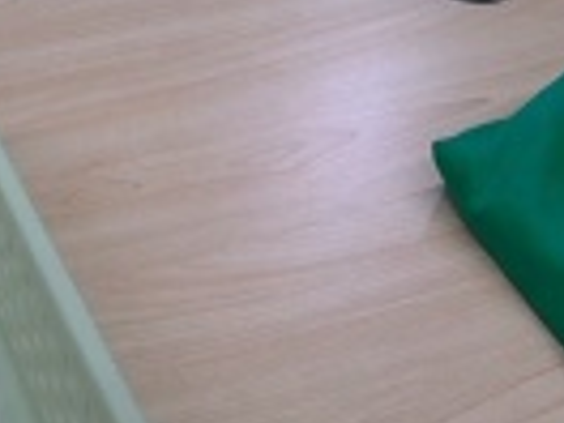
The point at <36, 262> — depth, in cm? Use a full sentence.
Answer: Along the camera's viewing axis, the point at <36, 262> is 21.8cm out.
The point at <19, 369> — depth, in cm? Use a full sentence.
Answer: Along the camera's viewing axis, the point at <19, 369> is 28.3cm out.
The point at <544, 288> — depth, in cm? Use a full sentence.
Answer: Along the camera's viewing axis, the point at <544, 288> is 32.3cm out.
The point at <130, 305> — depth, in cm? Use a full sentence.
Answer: Along the camera's viewing axis, the point at <130, 305> is 32.0cm out.
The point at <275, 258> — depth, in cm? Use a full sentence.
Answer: Along the camera's viewing axis, the point at <275, 258> is 34.2cm out.
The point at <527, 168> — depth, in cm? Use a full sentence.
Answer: Along the camera's viewing axis, the point at <527, 168> is 35.1cm out.
